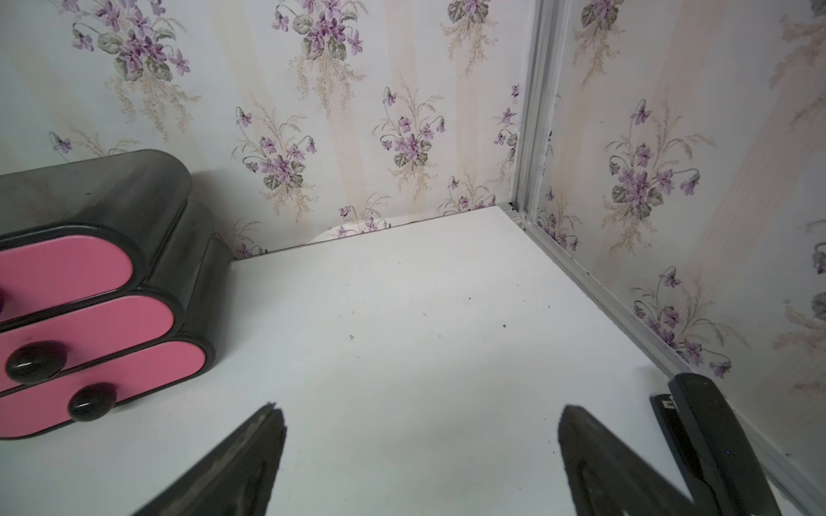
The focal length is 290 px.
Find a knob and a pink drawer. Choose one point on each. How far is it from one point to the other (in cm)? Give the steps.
Knob: at (93, 400), depth ≈ 26.4 cm
Pink drawer: at (121, 323), depth ≈ 25.6 cm
Offset in the image plane ≈ 7.6 cm
Depth offset = 26.4 − 25.6 = 0.8 cm
Straight-line distance = √(offset in the image plane² + depth offset²) = √(7.6² + 0.8²) = 7.6 cm
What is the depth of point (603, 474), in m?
0.075
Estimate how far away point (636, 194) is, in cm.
36.6
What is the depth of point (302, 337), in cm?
35.3
